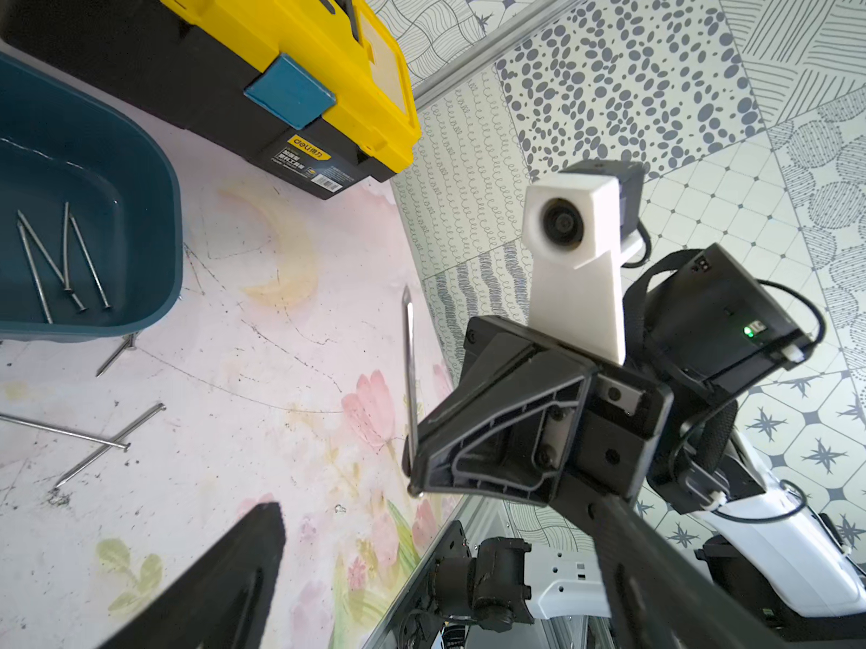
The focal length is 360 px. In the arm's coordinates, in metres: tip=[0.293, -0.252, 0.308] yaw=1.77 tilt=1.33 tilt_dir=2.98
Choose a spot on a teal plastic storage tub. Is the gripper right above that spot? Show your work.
Teal plastic storage tub: at (39, 147)
Going straight down, the gripper lands at: (53, 579)
Gap right in the picture ≈ -0.142 m
Gap up in the picture ≈ 0.239 m
Picture right, in the arm's axes = (cos(yaw), sin(yaw)) = (cos(1.77), sin(1.77)) = (-0.198, 0.980)
Picture up, in the arm's axes = (-sin(yaw), cos(yaw)) = (-0.980, -0.198)
Move = gap right × picture right + gap up × picture up = -0.142 × (-0.198, 0.980) + 0.239 × (-0.980, -0.198) = (-0.206, -0.186) m
New position = tip + move = (0.293, -0.252) + (-0.206, -0.186) = (0.087, -0.438) m
Distance to move = √((-0.206)² + (-0.186)²) = 0.278 m
Lined up (within 0.02 m)? 0.278 ≥ 0.02, so no
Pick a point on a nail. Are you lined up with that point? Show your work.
Nail: at (7, 417)
Going straight down, the gripper lands at: (53, 579)
Gap right in the picture ≈ -0.064 m
Gap up in the picture ≈ 0.074 m
Picture right, in the arm's axes = (cos(yaw), sin(yaw)) = (cos(1.77), sin(1.77)) = (-0.198, 0.980)
Picture up, in the arm's axes = (-sin(yaw), cos(yaw)) = (-0.980, -0.198)
Move = gap right × picture right + gap up × picture up = -0.064 × (-0.198, 0.980) + 0.074 × (-0.980, -0.198) = (-0.060, -0.077) m
New position = tip + move = (0.293, -0.252) + (-0.060, -0.077) = (0.233, -0.329) m
Distance to move = √((-0.060)² + (-0.077)²) = 0.098 m
Lined up (within 0.02 m)? 0.098 ≥ 0.02, so no
